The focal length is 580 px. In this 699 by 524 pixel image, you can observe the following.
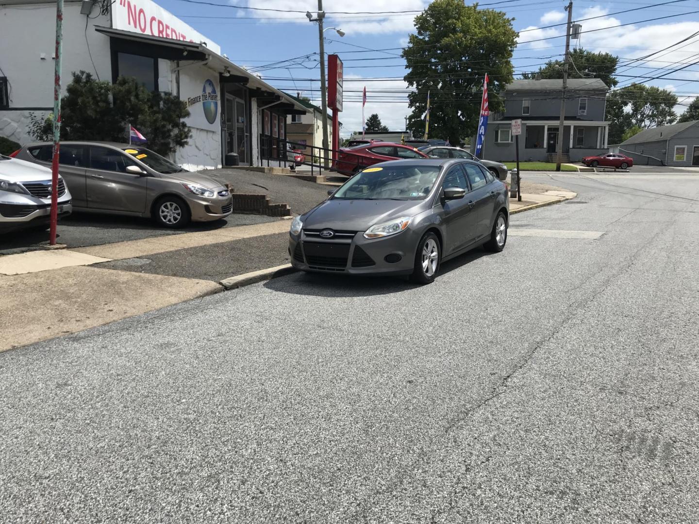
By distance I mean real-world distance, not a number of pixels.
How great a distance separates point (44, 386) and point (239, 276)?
3.67 m

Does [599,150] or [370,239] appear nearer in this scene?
[370,239]

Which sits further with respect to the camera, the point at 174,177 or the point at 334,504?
the point at 174,177

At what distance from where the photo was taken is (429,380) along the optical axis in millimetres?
4199

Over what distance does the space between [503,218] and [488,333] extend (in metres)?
5.05

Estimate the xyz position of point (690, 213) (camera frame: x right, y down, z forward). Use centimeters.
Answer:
(933, -132, 1574)

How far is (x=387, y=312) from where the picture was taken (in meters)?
6.11

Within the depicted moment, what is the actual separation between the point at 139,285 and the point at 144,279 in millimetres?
248

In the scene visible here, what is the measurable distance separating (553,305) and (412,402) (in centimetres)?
308

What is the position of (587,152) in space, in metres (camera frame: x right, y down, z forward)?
(23.86, -11.02, 57.62)

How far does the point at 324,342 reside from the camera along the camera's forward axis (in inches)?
201

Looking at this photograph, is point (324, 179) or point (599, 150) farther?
point (599, 150)

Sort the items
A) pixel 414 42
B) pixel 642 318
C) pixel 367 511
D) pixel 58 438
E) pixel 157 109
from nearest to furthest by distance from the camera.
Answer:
pixel 367 511, pixel 58 438, pixel 642 318, pixel 157 109, pixel 414 42

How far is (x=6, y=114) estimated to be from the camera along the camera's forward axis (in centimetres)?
1661

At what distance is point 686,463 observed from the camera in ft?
10.0

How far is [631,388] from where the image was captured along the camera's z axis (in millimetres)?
4039

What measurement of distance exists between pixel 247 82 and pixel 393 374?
60.7 ft

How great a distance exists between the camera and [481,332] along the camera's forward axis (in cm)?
534

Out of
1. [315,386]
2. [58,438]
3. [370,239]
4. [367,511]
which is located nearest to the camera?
[367,511]

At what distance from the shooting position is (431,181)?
8141 millimetres

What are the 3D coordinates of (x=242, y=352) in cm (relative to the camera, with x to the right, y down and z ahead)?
(-90, 76, 487)

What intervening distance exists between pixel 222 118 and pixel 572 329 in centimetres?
1699

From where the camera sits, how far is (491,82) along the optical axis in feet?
176
